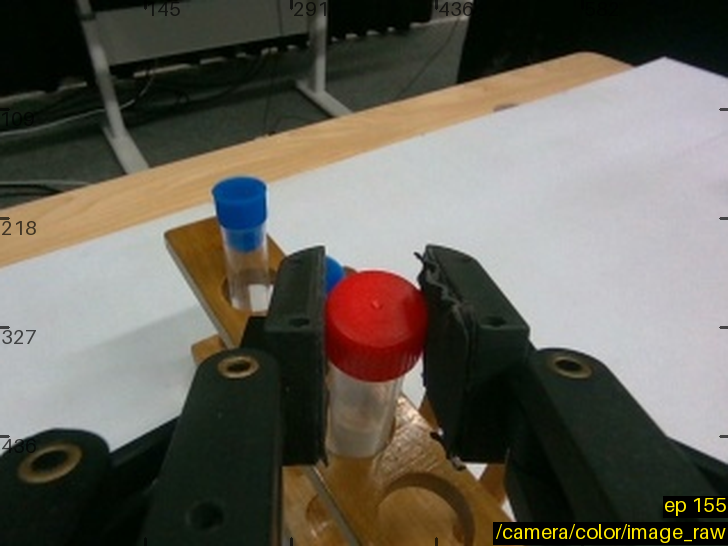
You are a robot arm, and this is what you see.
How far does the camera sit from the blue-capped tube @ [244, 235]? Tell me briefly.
152 mm, roughly.
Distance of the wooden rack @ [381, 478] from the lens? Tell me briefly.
Around 123 mm.
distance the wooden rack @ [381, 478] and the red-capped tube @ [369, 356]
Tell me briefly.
Roughly 51 mm.
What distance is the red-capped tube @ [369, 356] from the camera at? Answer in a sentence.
That's 88 mm.
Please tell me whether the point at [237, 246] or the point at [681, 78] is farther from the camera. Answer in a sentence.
The point at [681, 78] lies farther out.
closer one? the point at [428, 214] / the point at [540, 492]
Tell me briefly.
The point at [540, 492], it seems.
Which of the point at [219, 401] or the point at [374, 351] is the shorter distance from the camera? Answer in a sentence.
That would be the point at [219, 401].
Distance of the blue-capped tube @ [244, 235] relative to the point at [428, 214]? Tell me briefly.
Estimated: 222 mm.
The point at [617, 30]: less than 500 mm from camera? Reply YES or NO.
NO.
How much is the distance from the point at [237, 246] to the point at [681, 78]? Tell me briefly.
~632 mm
